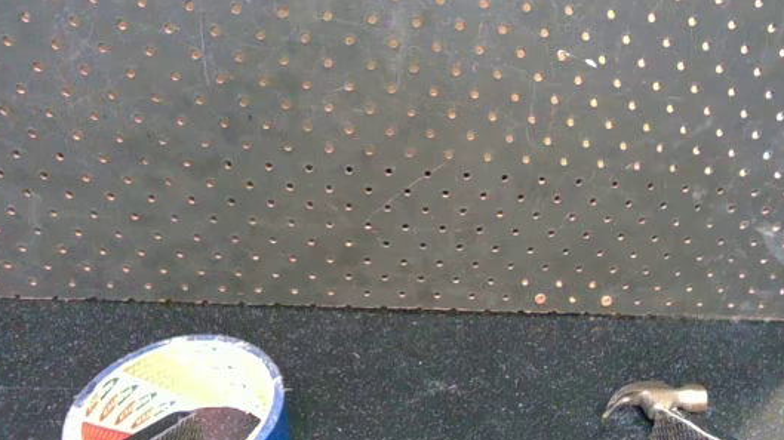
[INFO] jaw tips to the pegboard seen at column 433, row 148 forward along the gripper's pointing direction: 22.9 cm
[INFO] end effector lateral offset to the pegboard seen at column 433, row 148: left: 1.4 cm
